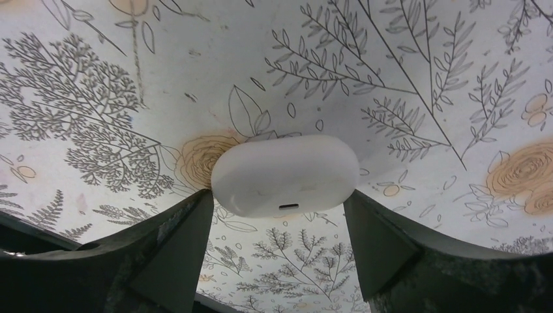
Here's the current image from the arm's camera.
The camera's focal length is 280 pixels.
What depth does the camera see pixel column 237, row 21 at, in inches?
3.9 in
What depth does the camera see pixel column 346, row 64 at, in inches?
4.4 in
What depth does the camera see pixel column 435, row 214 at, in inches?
7.1 in
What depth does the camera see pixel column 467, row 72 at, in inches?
4.6 in
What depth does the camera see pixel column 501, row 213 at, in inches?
7.2 in
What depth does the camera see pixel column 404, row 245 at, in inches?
3.1 in
